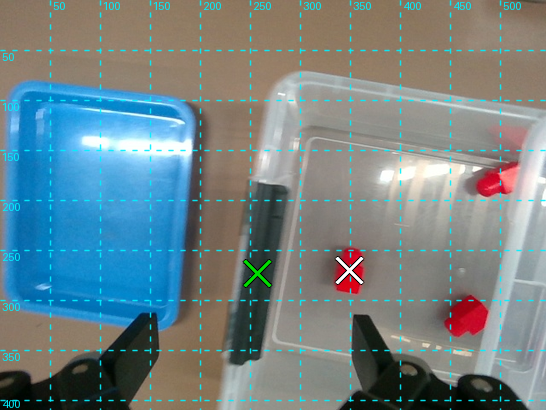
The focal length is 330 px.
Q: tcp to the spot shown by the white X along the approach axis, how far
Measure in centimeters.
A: Approximately 26.4 centimeters.
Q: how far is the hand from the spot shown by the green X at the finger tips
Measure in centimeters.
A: About 14.5 centimeters.
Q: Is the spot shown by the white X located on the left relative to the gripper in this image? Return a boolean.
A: false
